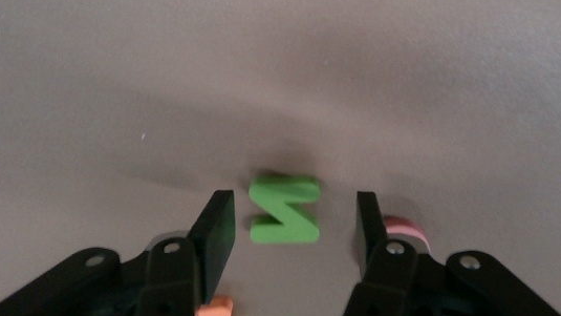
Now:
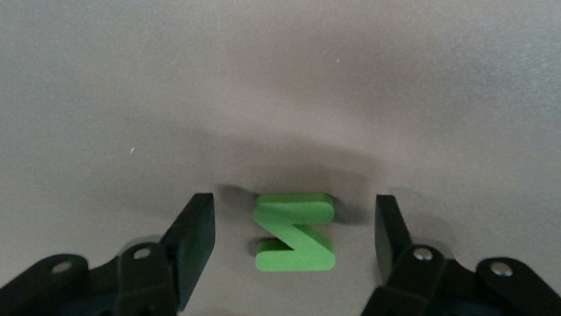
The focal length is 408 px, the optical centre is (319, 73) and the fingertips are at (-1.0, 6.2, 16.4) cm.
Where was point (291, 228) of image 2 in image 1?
[282, 206]
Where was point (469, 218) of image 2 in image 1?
[433, 199]
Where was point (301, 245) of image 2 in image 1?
[290, 220]
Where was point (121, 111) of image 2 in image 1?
[134, 102]
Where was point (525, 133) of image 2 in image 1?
[482, 128]
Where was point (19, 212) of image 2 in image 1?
[42, 188]
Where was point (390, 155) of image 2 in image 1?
[368, 145]
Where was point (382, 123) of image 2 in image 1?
[362, 117]
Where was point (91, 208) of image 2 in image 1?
[106, 186]
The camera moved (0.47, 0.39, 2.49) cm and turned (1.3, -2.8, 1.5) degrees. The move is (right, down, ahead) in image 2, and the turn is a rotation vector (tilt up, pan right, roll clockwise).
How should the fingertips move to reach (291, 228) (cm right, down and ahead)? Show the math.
Same point in image 1: (282, 206)
Lens distortion: small
Without the rotation = (282, 206) rotated by (-1.3, 2.8, -1.5) degrees = (305, 217)
Shift in x = 305 - 291 = 14 px
Pixels from centre = 305 - 319 = -14 px
Depth = (focal length * move right - pixels from centre * move ahead) / shift = (408 * 0.47 - (-14) * 2.49) / 14 = (191.76 - (-34.86)) / 14 = 226.62 / 14 = 16.2 cm
Right of the camera = (x - centre x) * depth / focal length = (291 - 319) * 16.2 / 408 = -1.1 cm
Down from the camera = (y - centre y) * depth / focal length = (228 - 73) * 16.2 / 408 = 6.2 cm
From the fingertips = (right, down, depth) - fingertips = (-1.1, 6.2, 16.2) - (-1.0, 6.2, 16.4) = (-0.1, 0.0, -0.2) cm
Between the fingers? yes
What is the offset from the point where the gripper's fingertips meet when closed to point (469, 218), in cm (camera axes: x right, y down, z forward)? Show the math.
Same point in image 1: (433, 199)
Lens distortion: small
Without the rotation = (433, 199) rotated by (-1.3, 2.8, -1.5) degrees = (459, 208)
Shift in x = 459 - 469 = -10 px
Pixels from centre = 459 - 319 = 140 px
Depth = (focal length * move right - pixels from centre * move ahead) / shift = (408 * 0.47 - 140 * 2.49) / (-10) = (191.76 - 348.6) / (-10) = -156.84 / (-10) = 15.7 cm
Right of the camera = (x - centre x) * depth / focal length = (469 - 319) * 15.7 / 408 = 5.8 cm
Down from the camera = (y - centre y) * depth / focal length = (218 - 73) * 15.7 / 408 = 5.6 cm
From the fingertips = (right, down, depth) - fingertips = (5.8, 5.6, 15.7) - (-1.0, 6.2, 16.4) = (6.8, -0.6, -0.7) cm
Between the fingers? no
